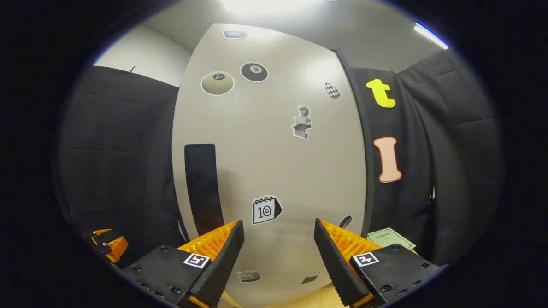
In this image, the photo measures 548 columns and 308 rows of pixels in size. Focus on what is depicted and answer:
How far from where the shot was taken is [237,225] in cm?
13.2

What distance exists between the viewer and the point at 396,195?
58.7 centimetres

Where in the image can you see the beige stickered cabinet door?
(277,166)

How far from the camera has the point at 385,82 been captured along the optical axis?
640 millimetres

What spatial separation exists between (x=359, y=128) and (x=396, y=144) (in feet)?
1.946

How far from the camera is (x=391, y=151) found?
601 millimetres

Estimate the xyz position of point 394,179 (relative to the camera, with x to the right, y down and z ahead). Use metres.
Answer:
(0.658, 0.146, 0.590)

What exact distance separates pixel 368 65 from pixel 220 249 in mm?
1222

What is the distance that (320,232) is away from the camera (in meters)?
0.115

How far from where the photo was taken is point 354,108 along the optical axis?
0.274 meters

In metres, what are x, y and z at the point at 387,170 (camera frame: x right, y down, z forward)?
(0.590, 0.089, 0.594)

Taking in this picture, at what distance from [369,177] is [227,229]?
0.298m

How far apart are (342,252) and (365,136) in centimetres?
28.2

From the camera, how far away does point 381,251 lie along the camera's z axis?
0.184ft

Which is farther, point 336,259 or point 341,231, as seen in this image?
point 341,231

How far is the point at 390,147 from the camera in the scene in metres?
0.603
